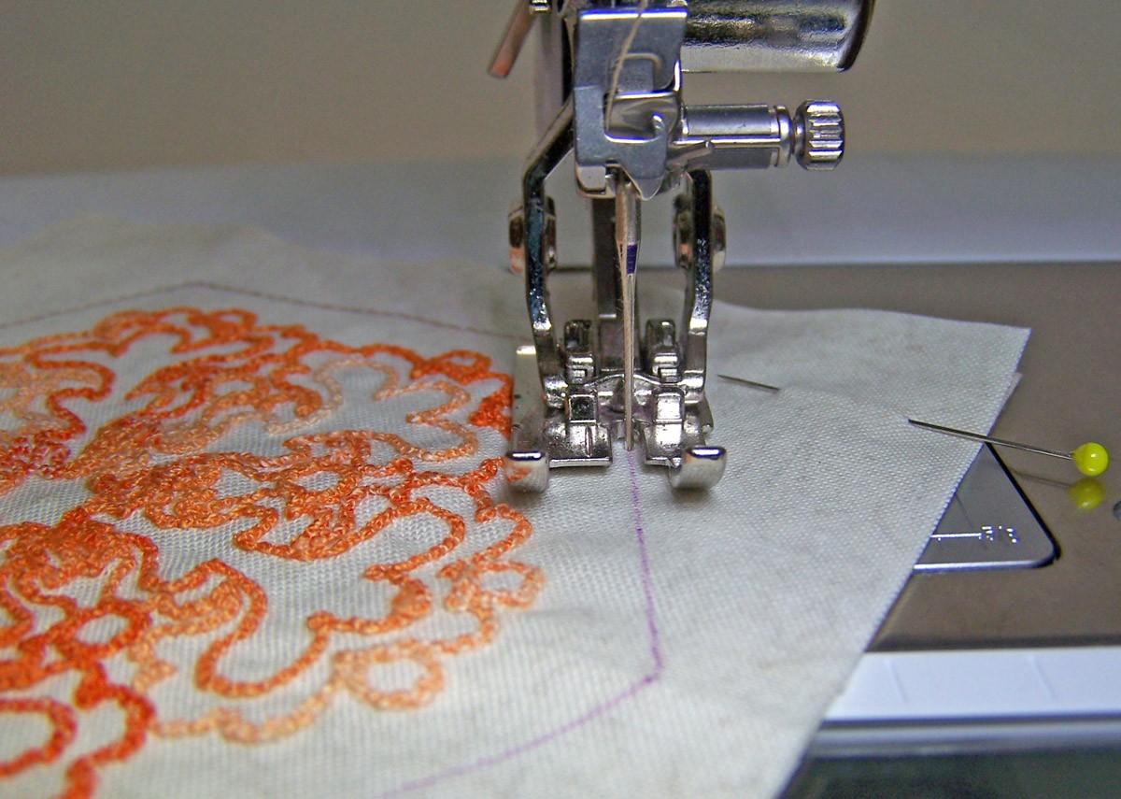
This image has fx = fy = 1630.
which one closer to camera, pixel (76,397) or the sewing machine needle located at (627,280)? The sewing machine needle located at (627,280)
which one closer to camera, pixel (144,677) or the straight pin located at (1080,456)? Pixel (144,677)
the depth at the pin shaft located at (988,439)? Approx. 0.168 meters
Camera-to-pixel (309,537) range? Approx. 0.155 meters
